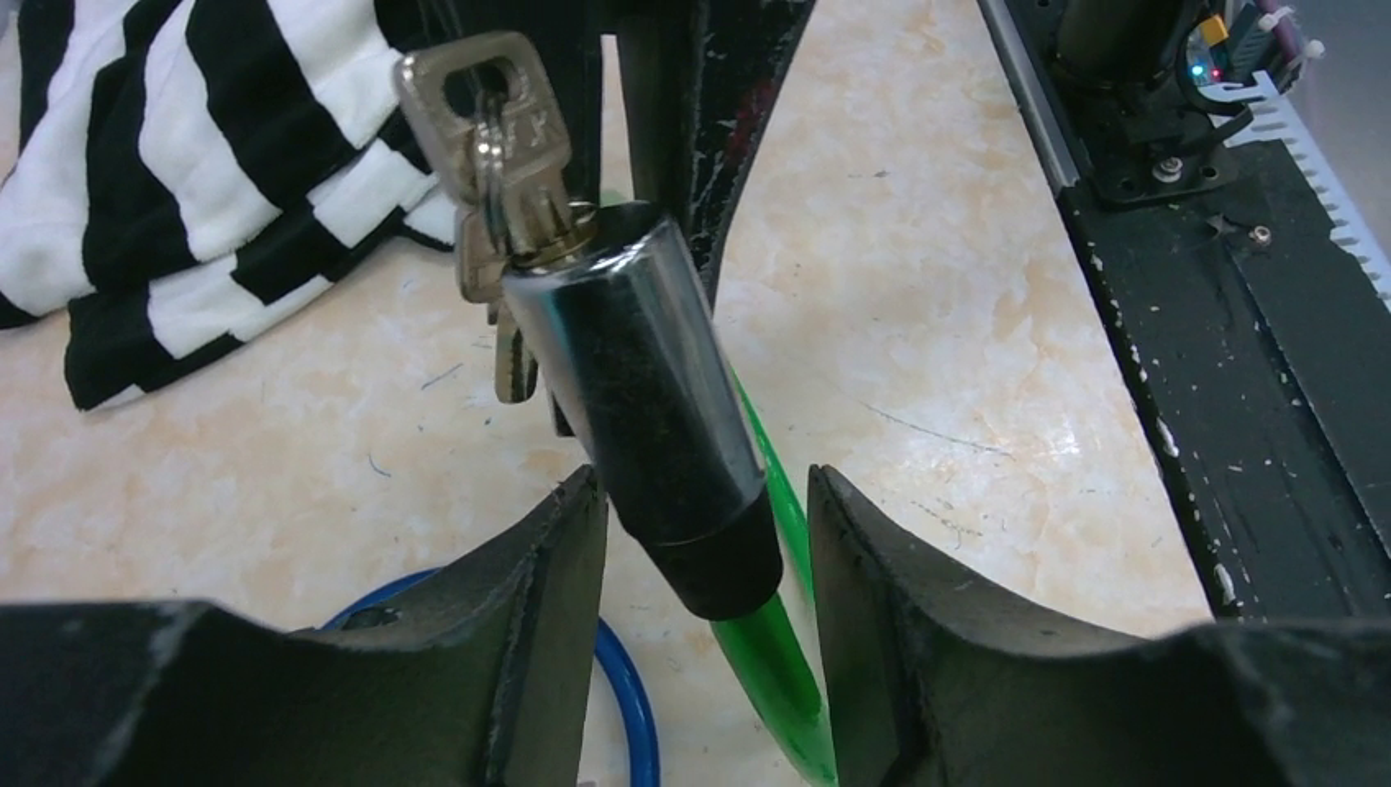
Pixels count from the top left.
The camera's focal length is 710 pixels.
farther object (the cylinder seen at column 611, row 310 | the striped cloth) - the striped cloth
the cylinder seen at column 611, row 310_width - 2.0 centimetres
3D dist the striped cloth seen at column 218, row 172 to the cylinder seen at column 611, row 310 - 43.1 centimetres
